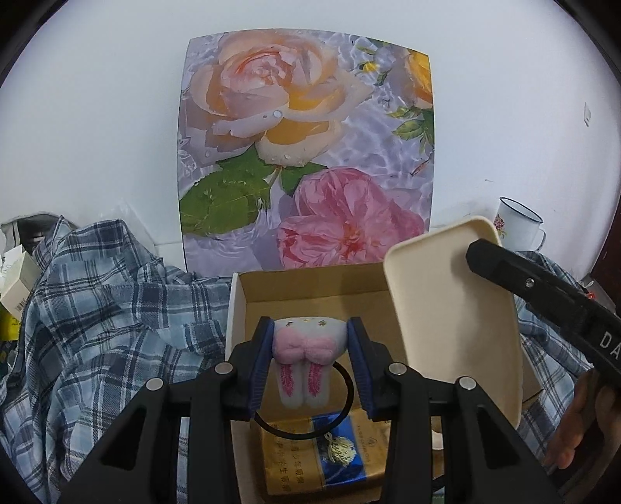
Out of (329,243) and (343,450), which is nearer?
(343,450)

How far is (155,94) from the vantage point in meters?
0.205

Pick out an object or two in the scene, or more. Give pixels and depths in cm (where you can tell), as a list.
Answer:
- small plush hair tie (307, 359)
- open cardboard box (311, 287): 22.2 cm

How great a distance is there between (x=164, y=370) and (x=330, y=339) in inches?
5.87

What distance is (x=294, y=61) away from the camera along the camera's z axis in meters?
0.190

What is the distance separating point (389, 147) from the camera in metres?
0.237

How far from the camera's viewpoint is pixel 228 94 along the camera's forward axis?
7.67 inches

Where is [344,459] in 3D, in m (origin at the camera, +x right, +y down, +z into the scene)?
(0.020, 0.119, 0.106)

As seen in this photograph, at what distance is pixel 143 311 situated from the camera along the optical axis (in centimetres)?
16.3

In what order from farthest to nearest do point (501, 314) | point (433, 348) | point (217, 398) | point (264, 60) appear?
point (264, 60), point (433, 348), point (501, 314), point (217, 398)

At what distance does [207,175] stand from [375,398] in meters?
0.243

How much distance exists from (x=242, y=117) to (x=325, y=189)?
0.120 meters

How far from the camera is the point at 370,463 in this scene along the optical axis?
103 millimetres

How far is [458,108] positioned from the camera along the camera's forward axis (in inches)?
11.59

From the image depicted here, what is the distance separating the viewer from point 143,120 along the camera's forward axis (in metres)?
0.221

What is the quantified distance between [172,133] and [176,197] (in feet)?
0.306

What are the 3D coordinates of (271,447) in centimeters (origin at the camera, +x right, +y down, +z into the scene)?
(-2.3, 11.2, 11.0)

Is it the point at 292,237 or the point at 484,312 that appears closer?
the point at 484,312
